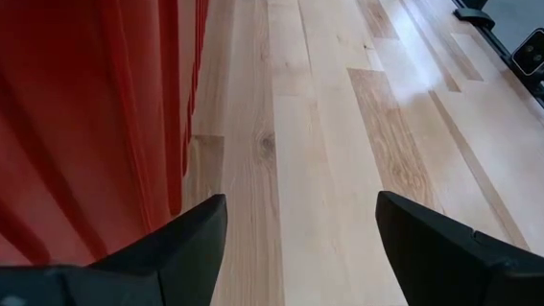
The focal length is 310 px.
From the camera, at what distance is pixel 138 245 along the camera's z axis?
0.067m

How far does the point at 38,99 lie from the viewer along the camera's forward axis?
0.265 feet

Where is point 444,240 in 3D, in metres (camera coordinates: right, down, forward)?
(0.039, 0.020, 0.070)

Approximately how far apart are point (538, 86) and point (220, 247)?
1.497 feet

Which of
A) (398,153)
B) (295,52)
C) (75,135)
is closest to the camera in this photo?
(75,135)

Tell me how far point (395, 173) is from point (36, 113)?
0.251 metres

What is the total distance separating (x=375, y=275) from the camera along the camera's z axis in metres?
0.207

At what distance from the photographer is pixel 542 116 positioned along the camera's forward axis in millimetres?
348

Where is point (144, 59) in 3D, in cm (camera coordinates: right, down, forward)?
(-3.7, -2.7, 9.1)

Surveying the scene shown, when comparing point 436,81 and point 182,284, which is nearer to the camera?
point 182,284

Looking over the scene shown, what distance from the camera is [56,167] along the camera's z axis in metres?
0.099

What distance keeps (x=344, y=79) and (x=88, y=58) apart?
29.5 centimetres

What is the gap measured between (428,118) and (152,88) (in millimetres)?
295

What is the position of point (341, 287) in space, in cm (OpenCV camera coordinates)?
(4.5, 8.7, 19.9)

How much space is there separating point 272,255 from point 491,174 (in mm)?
222

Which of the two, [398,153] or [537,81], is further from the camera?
[537,81]

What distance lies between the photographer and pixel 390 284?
8.09 inches

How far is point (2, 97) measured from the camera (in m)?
0.076

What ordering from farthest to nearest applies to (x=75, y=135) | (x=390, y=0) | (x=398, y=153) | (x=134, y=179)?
(x=390, y=0)
(x=398, y=153)
(x=134, y=179)
(x=75, y=135)

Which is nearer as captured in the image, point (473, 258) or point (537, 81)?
point (473, 258)

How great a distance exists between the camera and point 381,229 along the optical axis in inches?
4.05

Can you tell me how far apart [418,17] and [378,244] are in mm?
386

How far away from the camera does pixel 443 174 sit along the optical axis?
27.3 cm
